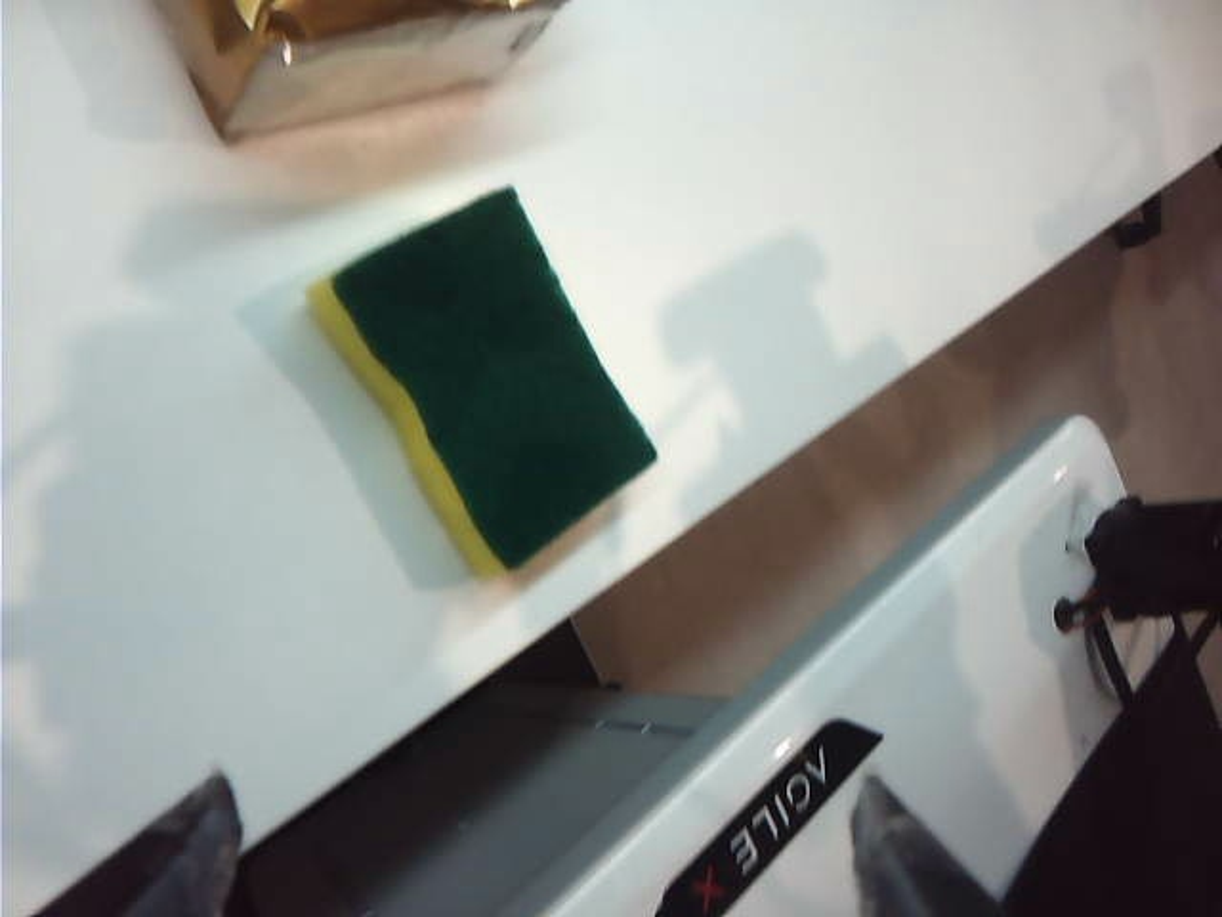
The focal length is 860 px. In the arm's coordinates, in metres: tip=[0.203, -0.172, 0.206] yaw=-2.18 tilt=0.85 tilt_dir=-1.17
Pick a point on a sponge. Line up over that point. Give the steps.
Sponge: pixel (485, 373)
Going straight down, the gripper lands at: (256, 687)
Offset right in the image ≈ 0.052 m
Offset up in the image ≈ 0.095 m
Image right, in the arm's axes = (cos(yaw), sin(yaw)) = (cos(-2.18), sin(-2.18)) = (-0.572, -0.820)
Image up, in the arm's axes = (-sin(yaw), cos(yaw)) = (0.820, -0.572)
Move = offset right × image right + offset up × image up = 0.052 × (-0.572, -0.820) + 0.095 × (0.820, -0.572) = (0.048, -0.097) m
Target = tip + move = (0.203, -0.172) + (0.048, -0.097) = (0.251, -0.269) m
Length of the move = √(0.048² + (-0.097)²) = 0.108 m
Lined up before the move (within 0.02 m)? 0.108 ≥ 0.02, so no
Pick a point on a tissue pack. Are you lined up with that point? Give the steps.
Tissue pack: pixel (354, 58)
Going straight down, the gripper lands at: (256, 687)
Offset right in the image ≈ 0.001 m
Offset up in the image ≈ 0.170 m
Image right, in the arm's axes = (cos(yaw), sin(yaw)) = (cos(-2.18), sin(-2.18)) = (-0.572, -0.820)
Image up, in the arm's axes = (-sin(yaw), cos(yaw)) = (0.820, -0.572)
Move = offset right × image right + offset up × image up = 0.001 × (-0.572, -0.820) + 0.170 × (0.820, -0.572) = (0.139, -0.098) m
Target = tip + move = (0.203, -0.172) + (0.139, -0.098) = (0.342, -0.270) m
Length of the move = √(0.139² + (-0.098)²) = 0.170 m
Lined up (within 0.02 m)? 0.170 ≥ 0.02, so no
